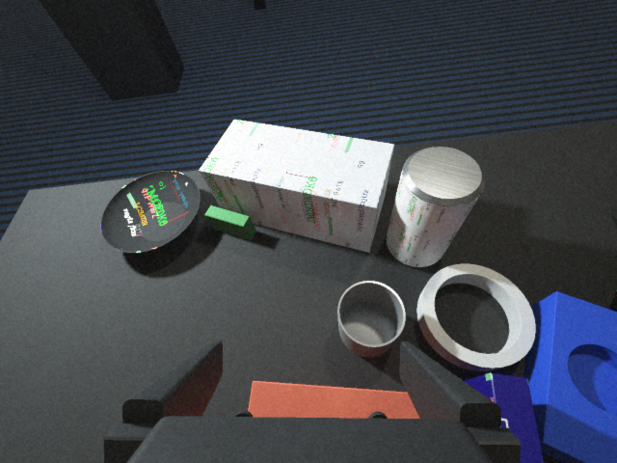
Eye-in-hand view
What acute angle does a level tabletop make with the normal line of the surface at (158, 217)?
90°

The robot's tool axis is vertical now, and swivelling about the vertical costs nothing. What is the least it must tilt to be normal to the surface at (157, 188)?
40°

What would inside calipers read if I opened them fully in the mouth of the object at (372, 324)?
5.5cm

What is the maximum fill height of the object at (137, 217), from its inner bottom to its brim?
2.9cm

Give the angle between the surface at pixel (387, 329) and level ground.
0°

